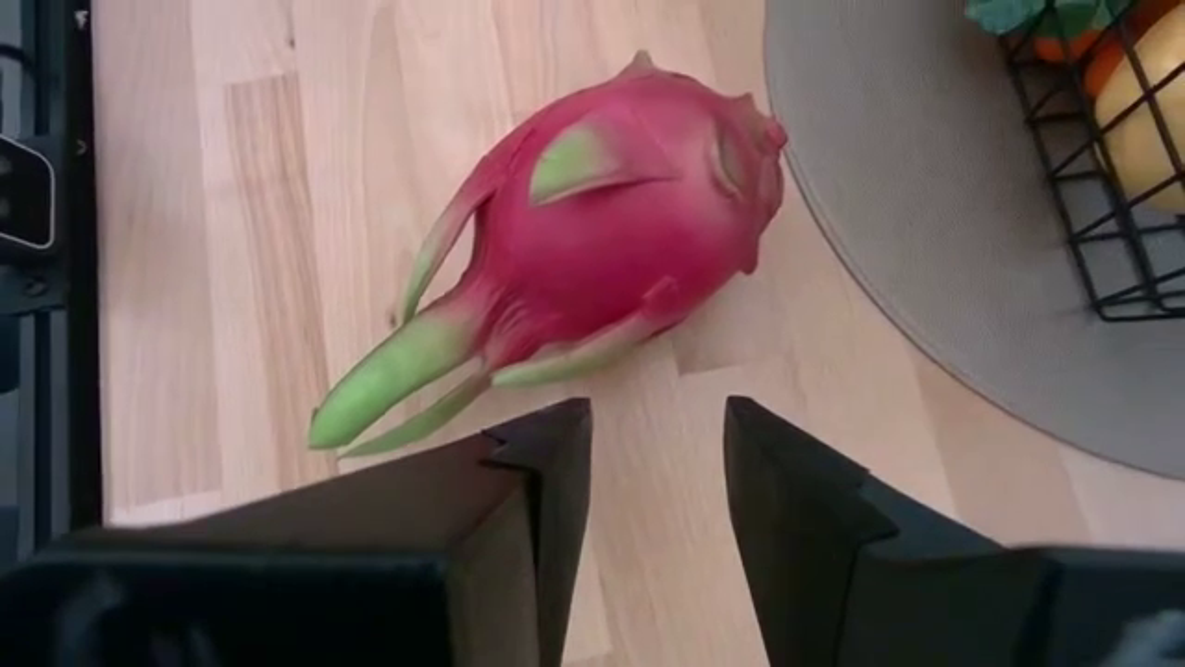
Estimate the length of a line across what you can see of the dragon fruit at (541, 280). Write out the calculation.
True size ≈ 7.1 cm
Edges: (476, 167), (592, 367)
Apparent size = √((592 - 476)² + (367 - 167)²) = 231 px
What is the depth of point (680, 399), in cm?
23.9
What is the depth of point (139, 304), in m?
0.249
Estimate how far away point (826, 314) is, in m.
0.246
